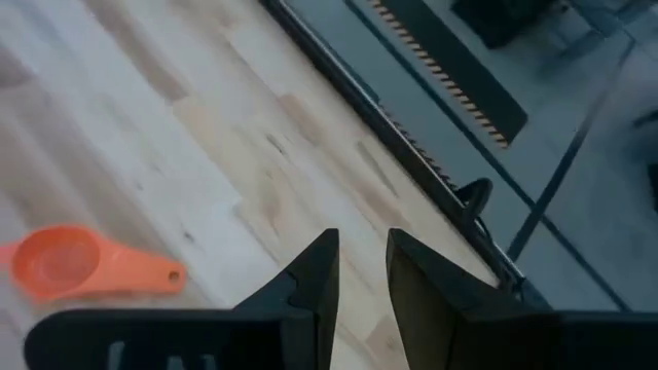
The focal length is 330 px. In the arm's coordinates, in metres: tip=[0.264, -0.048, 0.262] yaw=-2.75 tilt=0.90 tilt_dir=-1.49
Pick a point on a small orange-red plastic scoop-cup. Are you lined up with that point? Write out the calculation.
Small orange-red plastic scoop-cup: at (67, 263)
Where the gripper would land if it went straight down: (248, 322)
Gap right in the image ≈ -0.167 m
Gap up in the image ≈ 0.041 m
Image right, in the arm's axes = (cos(yaw), sin(yaw)) = (cos(-2.75), sin(-2.75)) = (-0.924, -0.382)
Image up, in the arm's axes = (-sin(yaw), cos(yaw)) = (0.382, -0.924)
Move = gap right × image right + gap up × image up = -0.167 × (-0.924, -0.382) + 0.041 × (0.382, -0.924) = (0.170, 0.026) m
Target = tip + move = (0.264, -0.048) + (0.170, 0.026) = (0.434, -0.022) m
Length of the move = √(0.170² + 0.026²) = 0.172 m
Lined up (within 0.02 m)? 0.172 ≥ 0.02, so no
